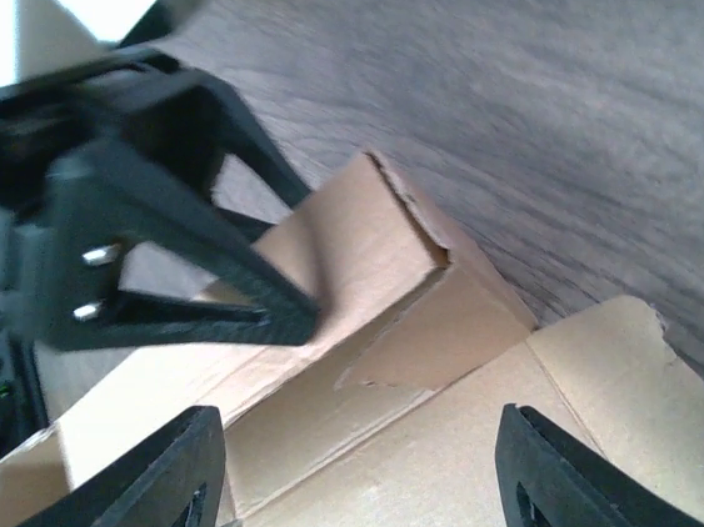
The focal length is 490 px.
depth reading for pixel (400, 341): 162 mm
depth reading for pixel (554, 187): 214 mm
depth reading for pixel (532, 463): 82 mm
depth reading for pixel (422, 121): 271 mm
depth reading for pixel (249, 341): 152 mm
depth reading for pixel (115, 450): 184 mm
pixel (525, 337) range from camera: 197 mm
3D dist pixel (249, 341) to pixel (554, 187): 148 mm
